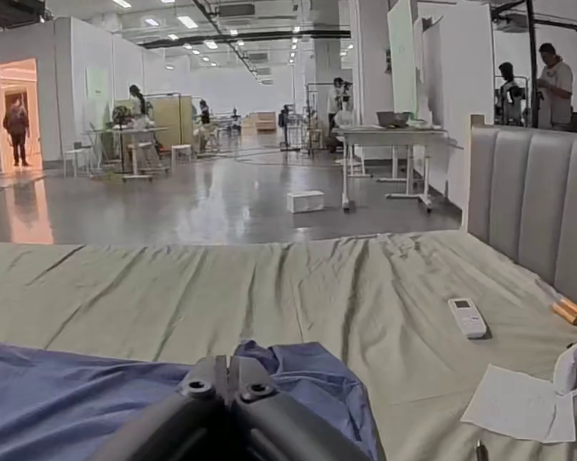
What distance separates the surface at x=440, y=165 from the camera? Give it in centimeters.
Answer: ~379.7 cm
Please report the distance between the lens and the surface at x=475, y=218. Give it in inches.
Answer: ~47.5 in
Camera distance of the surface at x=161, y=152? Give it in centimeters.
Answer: ~692.5 cm
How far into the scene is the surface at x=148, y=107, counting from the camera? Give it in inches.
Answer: ~270.3 in
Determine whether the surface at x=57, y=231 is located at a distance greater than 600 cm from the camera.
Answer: no
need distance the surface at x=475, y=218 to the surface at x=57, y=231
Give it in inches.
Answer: ~130.8 in
